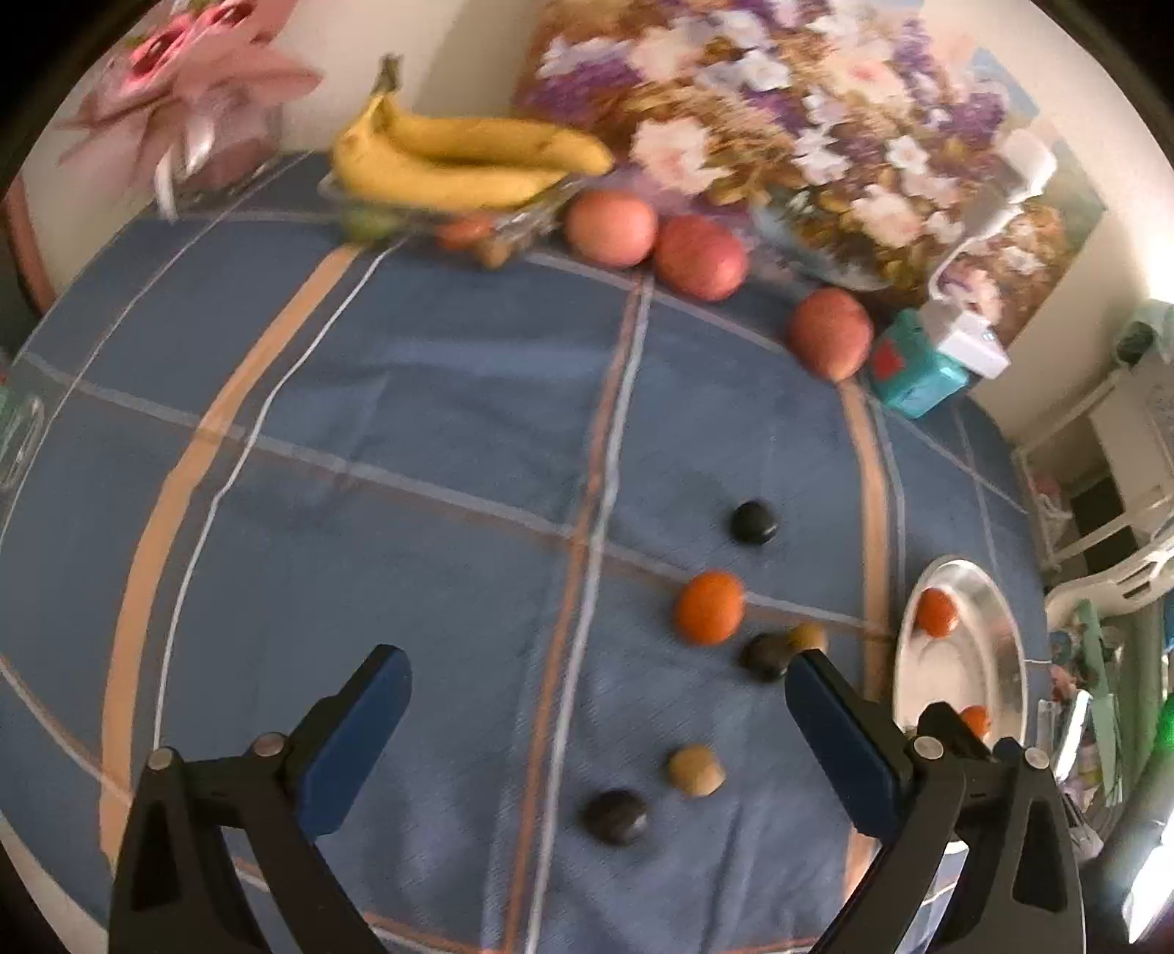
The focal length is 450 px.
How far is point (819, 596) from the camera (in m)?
0.245
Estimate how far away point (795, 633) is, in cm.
21.5
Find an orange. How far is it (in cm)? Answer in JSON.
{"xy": [711, 607], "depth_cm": 19.4}
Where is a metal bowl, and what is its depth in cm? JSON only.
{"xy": [952, 671], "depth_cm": 25.9}
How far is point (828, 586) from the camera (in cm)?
25.0
